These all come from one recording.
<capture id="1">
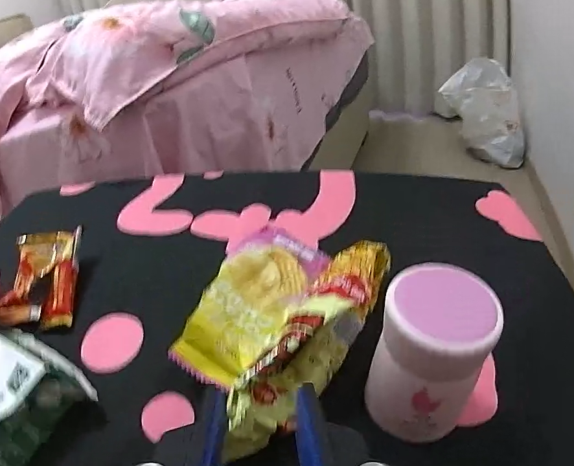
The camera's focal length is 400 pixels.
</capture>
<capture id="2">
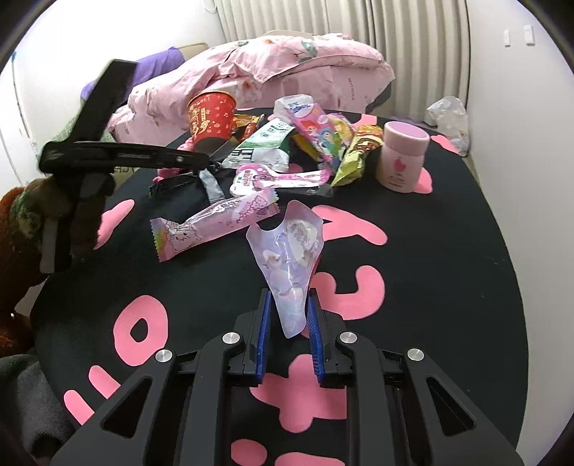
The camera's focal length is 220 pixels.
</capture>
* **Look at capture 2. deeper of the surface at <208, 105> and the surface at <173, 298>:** The surface at <208, 105>.
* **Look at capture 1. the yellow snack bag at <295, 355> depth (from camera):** 159 mm.
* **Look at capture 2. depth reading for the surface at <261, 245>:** 137 mm.
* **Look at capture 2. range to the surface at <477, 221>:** 178 mm.
